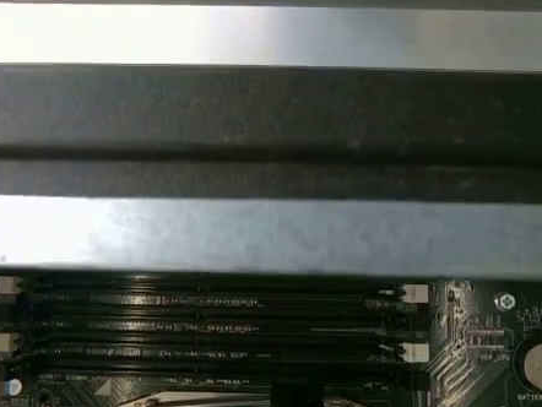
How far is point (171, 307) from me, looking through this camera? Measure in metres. 0.187 m or so.
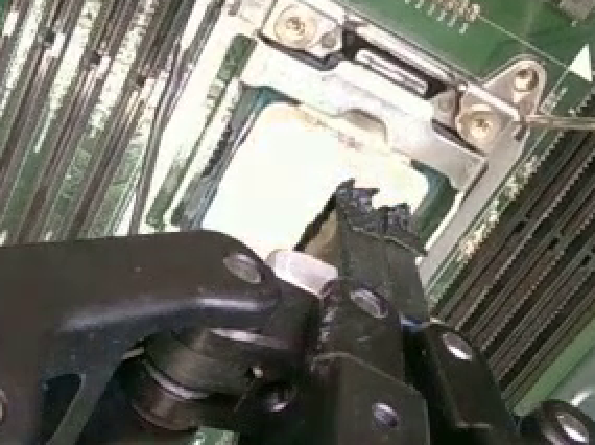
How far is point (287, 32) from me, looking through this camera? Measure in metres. 0.176 m or so.
